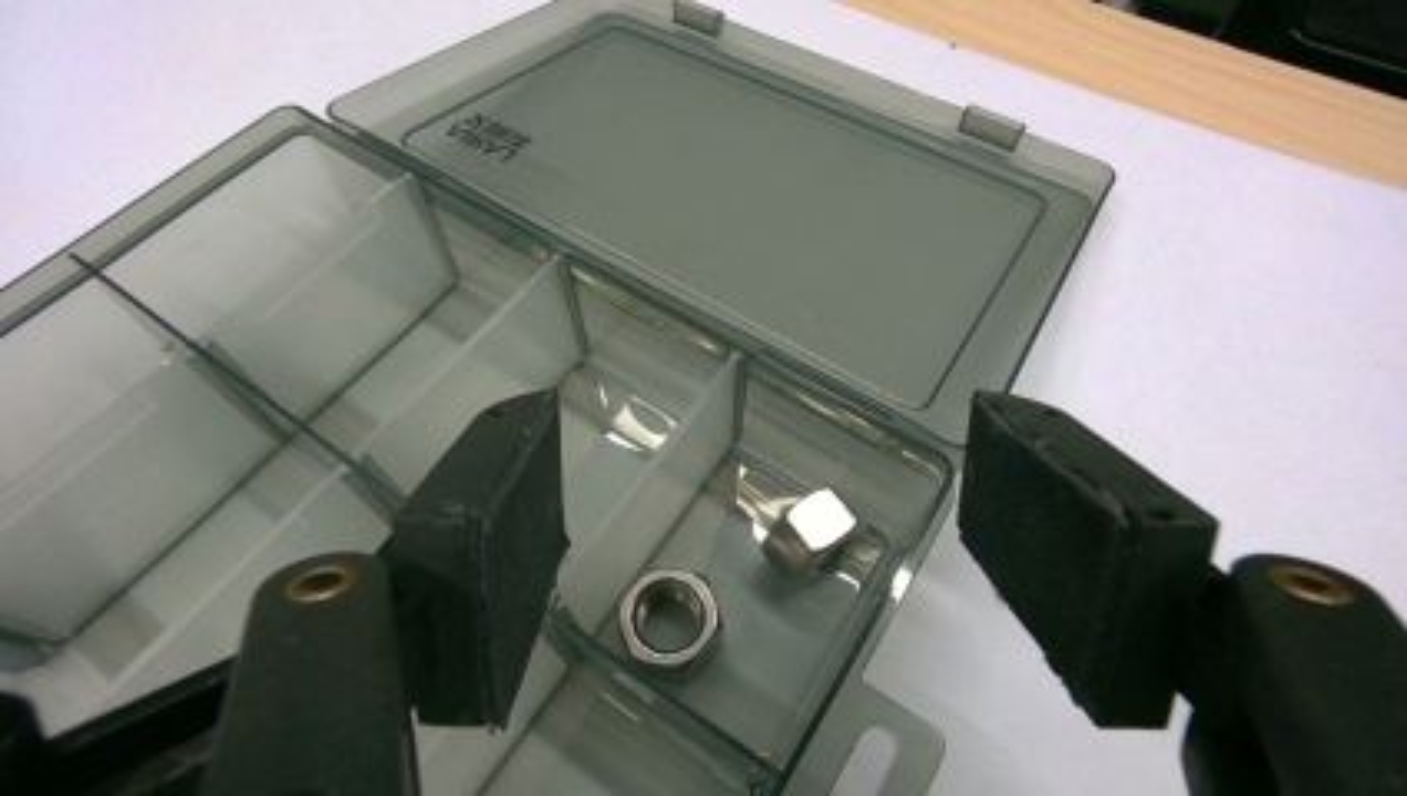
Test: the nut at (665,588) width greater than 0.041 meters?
no

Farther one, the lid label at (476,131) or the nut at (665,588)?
lid label

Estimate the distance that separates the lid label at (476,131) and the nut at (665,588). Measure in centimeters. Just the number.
16.0

